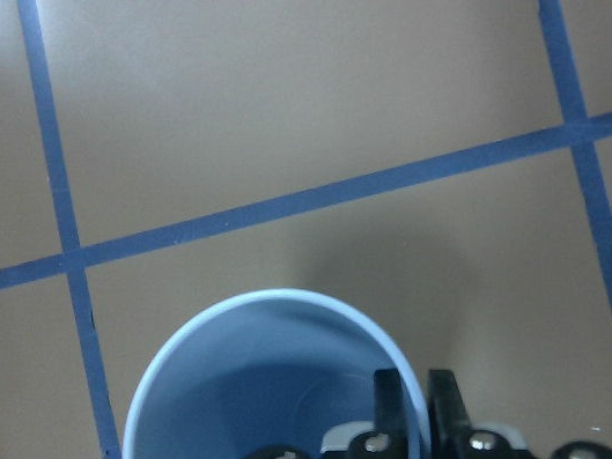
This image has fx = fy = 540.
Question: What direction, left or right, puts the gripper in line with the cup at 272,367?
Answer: Left

